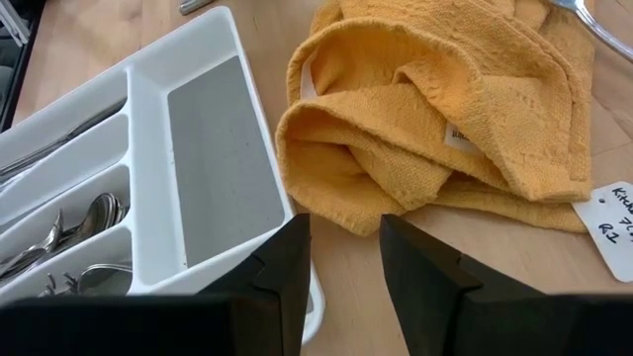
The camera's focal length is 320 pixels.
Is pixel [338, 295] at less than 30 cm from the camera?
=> yes
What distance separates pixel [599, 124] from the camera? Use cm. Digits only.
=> 20.7
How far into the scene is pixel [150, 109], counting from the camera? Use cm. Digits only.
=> 33.8
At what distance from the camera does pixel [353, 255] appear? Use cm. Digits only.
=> 22.6
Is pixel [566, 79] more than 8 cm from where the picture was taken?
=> yes
